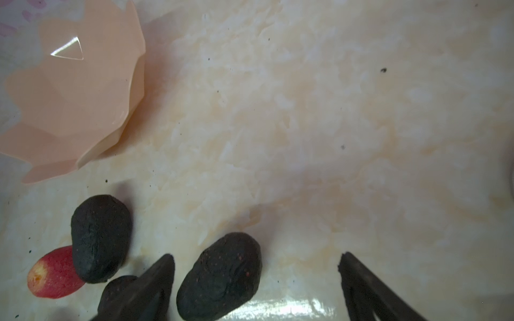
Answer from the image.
Query: State which side of the image the red fruit at <54, 281> should be moved toward to align with the gripper.
Result: Right
Query: is the robot's hand on the left or right of the avocado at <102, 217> in this shot?
Result: Right
Query: For the avocado at <102, 217> to reach the location of the peach-pink fruit bowl at <77, 97>, what distances along the camera's left/right, up/down and forward/back are needed?
Result: Left 121 mm / up 157 mm / forward 94 mm
Query: Thinking about the peach-pink fruit bowl at <77, 97>, would the red fruit at <54, 281> need to go farther away from the camera or closer to the camera to end up in the same spot?
Result: Farther
Query: If you start at the peach-pink fruit bowl at <77, 97> and move toward the red fruit at <54, 281> in the picture, do you go down or up?
Result: Down
